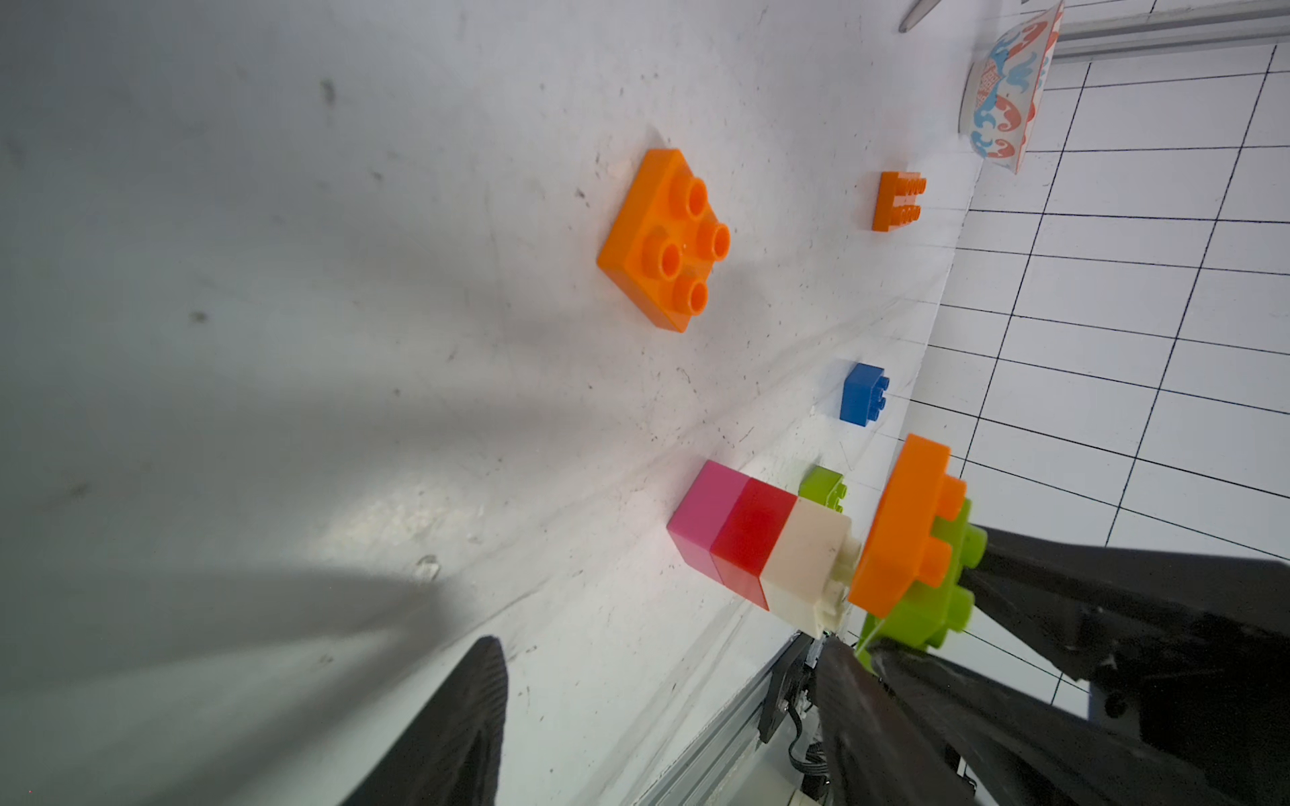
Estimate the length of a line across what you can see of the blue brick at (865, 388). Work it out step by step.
Physical span ≈ 4.2 cm
Edges: (857, 424), (871, 366)
Span in pixels = √((871 − 857)² + (424 − 366)²) = 60 px
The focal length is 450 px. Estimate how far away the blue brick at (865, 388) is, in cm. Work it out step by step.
Distance = focal length × physical span ÷ span in pixels = 450 × 4.2 ÷ 60 = 31.5 cm
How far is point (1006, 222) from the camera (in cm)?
65.6
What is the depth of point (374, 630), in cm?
8.6
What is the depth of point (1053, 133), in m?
0.64
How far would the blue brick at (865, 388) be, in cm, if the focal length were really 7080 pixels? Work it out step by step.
Distance = focal length × physical span ÷ span in pixels = 7080 × 4.2 ÷ 60 = 495.6 cm
